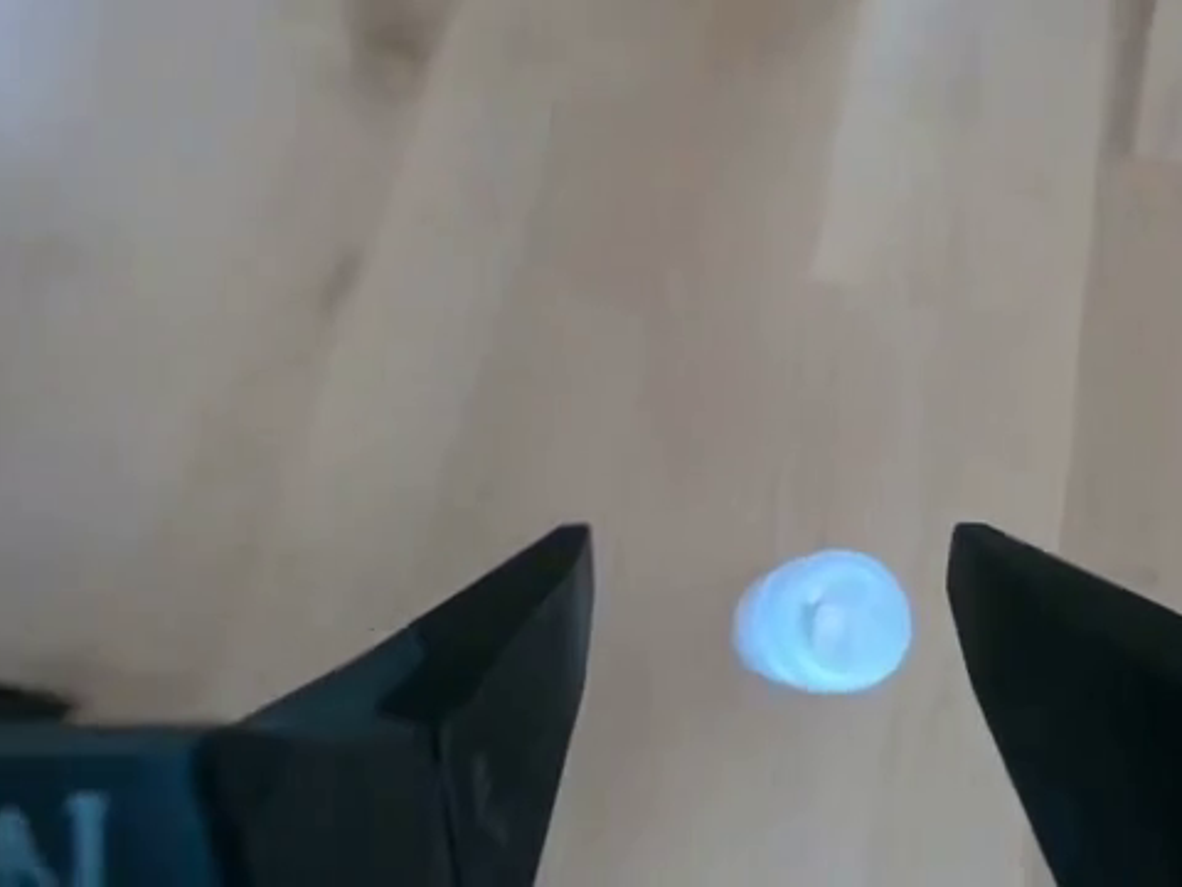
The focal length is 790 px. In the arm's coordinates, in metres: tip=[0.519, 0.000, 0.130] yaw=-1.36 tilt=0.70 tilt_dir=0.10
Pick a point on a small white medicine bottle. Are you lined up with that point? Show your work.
Small white medicine bottle: at (821, 624)
Spot straight below the gripper: (679, 641)
Error right in the image ≈ 0.026 m
Error up in the image ≈ -0.001 m
Image right, in the arm's axes = (cos(yaw), sin(yaw)) = (cos(-1.36), sin(-1.36)) = (0.209, -0.978)
Image up, in the arm's axes = (-sin(yaw), cos(yaw)) = (0.978, 0.209)
Move = error right × image right + error up × image up = 0.026 × (0.209, -0.978) + (-0.001) × (0.978, 0.209) = (0.004, -0.026) m
Target = tip + move = (0.519, 0.000) + (0.004, -0.026) = (0.523, -0.026) m
Length of the move = √(0.004² + (-0.026)²) = 0.026 m
Lined up (within 0.02 m)? 0.026 ≥ 0.02, so no
